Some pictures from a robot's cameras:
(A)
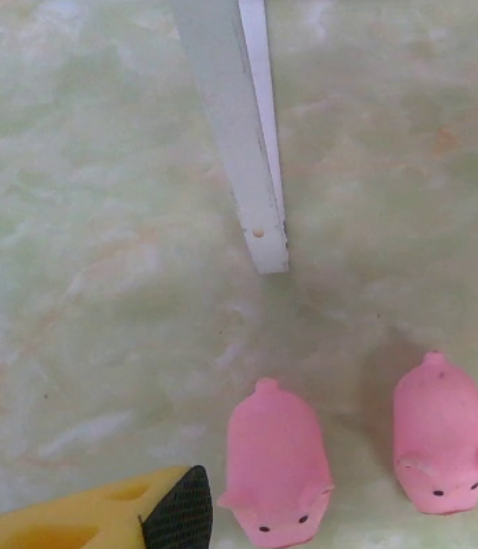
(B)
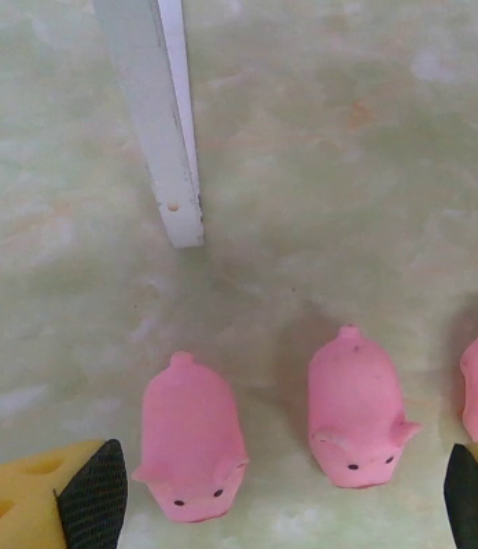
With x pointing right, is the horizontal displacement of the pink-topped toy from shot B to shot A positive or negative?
Positive
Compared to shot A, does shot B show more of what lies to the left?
No
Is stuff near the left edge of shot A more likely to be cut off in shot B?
Yes
